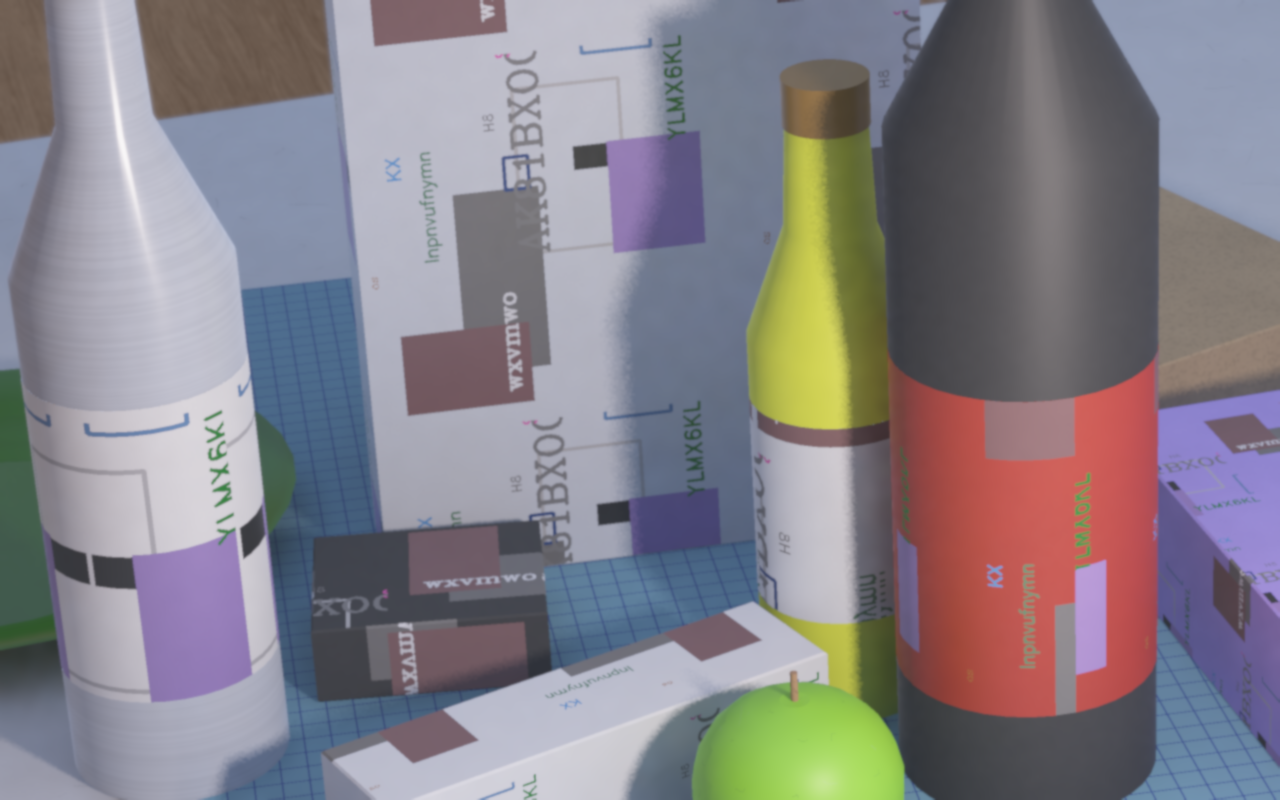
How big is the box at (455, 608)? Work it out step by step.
True size ≈ 8.4 cm
Edges: (311, 620), (546, 601)
Apparent size = √((546 - 311)² + (620 - 601)²) = 236 px
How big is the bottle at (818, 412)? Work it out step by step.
True size ≈ 20.8 cm
Edges: (808, 61), (826, 653)
Apparent size = √((826 - 808)² + (653 - 61)²) = 592 px
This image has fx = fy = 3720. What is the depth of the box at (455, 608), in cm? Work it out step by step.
Depth = focal length × true size / apparent size = 3720 × 8.4 / 236 = 132.4 cm
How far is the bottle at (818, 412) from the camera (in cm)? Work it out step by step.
Depth = focal length × true size / apparent size = 3720 × 20.8 / 592 = 130.7 cm
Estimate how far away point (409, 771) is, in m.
1.214
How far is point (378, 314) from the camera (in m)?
1.366
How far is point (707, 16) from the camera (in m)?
1.338
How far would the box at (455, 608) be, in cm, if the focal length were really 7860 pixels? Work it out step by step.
Depth = focal length × true size / apparent size = 7860 × 8.4 / 236 = 279.8 cm
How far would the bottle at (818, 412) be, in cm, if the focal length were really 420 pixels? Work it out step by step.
Depth = focal length × true size / apparent size = 420 × 20.8 / 592 = 14.8 cm
